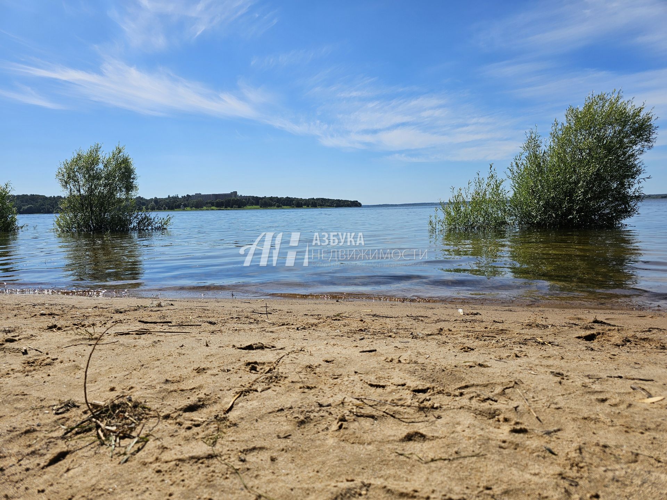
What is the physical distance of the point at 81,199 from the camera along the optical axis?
3403cm

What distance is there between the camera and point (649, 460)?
222 cm

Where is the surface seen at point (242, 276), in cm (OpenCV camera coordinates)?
(-283, 83, 1149)

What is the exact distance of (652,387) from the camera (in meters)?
3.21

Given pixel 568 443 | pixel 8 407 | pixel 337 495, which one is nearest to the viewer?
pixel 337 495

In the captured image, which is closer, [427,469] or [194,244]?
[427,469]

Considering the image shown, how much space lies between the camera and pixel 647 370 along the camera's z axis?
3.63 m

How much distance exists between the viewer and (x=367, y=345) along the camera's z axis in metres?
4.52

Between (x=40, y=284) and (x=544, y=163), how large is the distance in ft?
103

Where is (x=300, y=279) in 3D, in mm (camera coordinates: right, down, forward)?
(-957, 865, 10781)

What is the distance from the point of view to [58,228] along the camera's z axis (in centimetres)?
3516

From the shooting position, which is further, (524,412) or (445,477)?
(524,412)

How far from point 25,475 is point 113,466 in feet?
1.54

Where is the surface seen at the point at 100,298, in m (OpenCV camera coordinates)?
(-5.24, 1.10, 8.34)

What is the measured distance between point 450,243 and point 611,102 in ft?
57.1

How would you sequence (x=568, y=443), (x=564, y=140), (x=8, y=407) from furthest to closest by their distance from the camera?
(x=564, y=140), (x=8, y=407), (x=568, y=443)

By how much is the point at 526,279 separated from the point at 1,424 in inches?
431

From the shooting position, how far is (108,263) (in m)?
14.5

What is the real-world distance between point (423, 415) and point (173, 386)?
7.00ft

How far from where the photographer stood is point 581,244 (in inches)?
738

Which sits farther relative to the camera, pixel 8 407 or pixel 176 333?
pixel 176 333

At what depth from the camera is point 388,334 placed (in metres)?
5.09

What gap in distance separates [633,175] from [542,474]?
33139 millimetres
